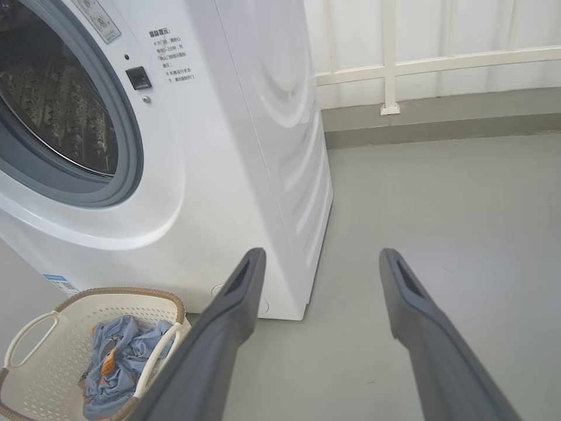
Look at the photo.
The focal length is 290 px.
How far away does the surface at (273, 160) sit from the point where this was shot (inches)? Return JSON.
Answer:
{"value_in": 15.4}
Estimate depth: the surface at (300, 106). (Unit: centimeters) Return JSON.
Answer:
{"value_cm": 50.3}
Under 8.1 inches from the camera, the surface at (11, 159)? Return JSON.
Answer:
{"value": false}
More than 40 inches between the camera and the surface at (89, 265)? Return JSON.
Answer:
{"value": false}
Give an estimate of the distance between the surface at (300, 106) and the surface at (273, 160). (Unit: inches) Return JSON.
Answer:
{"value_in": 6.6}
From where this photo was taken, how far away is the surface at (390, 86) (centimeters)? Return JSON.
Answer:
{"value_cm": 93.9}
